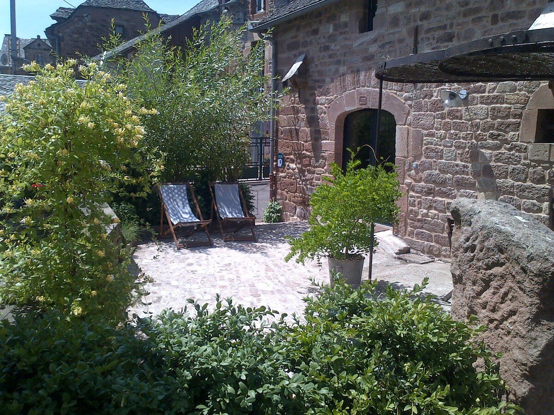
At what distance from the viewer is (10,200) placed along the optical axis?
126 inches

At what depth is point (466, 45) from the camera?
2.92 m

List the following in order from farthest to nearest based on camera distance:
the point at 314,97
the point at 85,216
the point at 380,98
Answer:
the point at 314,97 → the point at 380,98 → the point at 85,216

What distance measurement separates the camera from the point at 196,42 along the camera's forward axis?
8.54m

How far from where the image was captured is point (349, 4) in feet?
25.8

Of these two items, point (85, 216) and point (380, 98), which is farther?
point (380, 98)

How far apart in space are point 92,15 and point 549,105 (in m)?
23.3

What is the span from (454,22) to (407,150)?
1.70 m

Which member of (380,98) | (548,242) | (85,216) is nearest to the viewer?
(548,242)

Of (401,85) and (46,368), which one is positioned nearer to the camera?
(46,368)

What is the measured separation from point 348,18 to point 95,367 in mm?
7232

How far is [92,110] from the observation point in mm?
2893

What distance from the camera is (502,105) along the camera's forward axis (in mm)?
5598

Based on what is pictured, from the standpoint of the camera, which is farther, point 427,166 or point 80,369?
point 427,166

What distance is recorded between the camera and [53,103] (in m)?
2.86

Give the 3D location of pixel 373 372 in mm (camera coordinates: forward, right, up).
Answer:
(2252, 430, -737)

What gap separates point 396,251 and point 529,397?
4512 mm

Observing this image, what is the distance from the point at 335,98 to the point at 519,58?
506 cm

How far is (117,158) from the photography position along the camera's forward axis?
9.80 feet

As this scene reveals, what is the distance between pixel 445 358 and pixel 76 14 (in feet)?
82.9

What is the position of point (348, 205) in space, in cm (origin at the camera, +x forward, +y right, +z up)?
(480, 68, 2)

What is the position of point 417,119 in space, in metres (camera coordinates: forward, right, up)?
(6.70, 1.87, 1.17)

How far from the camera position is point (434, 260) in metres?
6.54
